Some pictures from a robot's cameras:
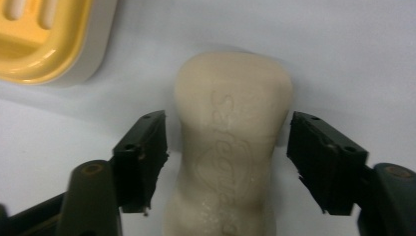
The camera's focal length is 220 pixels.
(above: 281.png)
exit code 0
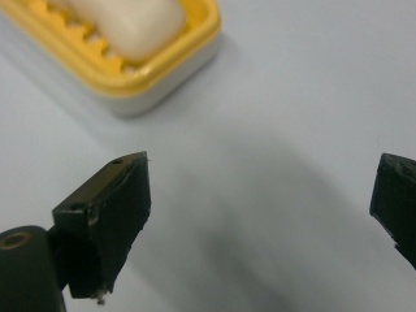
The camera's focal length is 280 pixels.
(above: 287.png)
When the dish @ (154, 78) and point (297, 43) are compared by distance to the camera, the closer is the dish @ (154, 78).
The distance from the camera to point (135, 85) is 149 mm.
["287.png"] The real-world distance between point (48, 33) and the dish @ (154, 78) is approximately 61 mm.
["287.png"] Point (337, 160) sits 181 mm from the camera.
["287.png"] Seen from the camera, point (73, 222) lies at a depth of 65 mm.
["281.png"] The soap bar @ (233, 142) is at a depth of 72 mm.
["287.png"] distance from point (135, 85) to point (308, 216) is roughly 122 mm
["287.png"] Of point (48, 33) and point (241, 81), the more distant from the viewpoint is point (241, 81).
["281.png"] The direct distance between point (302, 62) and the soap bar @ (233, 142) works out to 72 mm.
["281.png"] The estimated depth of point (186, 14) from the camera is 115 mm.
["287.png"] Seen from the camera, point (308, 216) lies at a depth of 164 mm.
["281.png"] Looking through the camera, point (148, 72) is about 116 mm away.
